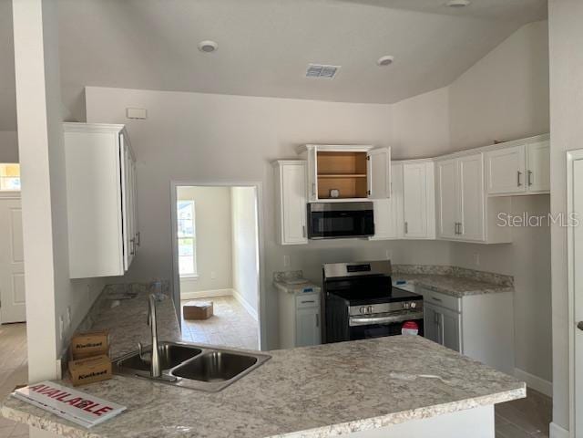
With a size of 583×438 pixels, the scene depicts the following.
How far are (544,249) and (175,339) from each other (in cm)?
318

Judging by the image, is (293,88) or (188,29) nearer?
(188,29)

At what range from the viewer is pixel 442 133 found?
16.1 feet

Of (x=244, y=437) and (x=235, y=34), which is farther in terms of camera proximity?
(x=235, y=34)

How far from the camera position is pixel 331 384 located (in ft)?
5.88

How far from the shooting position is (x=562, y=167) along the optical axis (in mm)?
2961

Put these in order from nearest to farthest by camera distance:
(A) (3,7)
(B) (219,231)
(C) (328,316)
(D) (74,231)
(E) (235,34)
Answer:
1. (D) (74,231)
2. (A) (3,7)
3. (E) (235,34)
4. (C) (328,316)
5. (B) (219,231)

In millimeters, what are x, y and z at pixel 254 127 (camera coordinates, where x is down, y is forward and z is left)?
(-994, 4688, 400)

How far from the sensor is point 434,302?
434 cm

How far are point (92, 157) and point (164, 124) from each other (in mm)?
1997

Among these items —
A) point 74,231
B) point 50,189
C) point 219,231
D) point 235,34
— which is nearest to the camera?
point 50,189

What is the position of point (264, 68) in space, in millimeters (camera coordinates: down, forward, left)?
(-1414, 4074, 253)

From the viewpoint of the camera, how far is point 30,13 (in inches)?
76.2

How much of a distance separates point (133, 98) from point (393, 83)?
2.69 metres

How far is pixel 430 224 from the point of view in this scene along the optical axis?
4664 millimetres

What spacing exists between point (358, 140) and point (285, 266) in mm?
1707

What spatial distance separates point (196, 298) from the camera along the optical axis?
27.9ft

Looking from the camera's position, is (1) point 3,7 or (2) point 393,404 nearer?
(2) point 393,404

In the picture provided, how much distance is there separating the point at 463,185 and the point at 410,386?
293 cm

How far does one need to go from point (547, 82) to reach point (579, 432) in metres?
2.72

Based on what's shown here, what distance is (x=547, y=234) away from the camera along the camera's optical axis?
12.3ft

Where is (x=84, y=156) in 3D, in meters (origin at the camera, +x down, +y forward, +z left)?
(-0.36, 2.47, 1.18)

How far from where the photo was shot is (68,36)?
3.31m
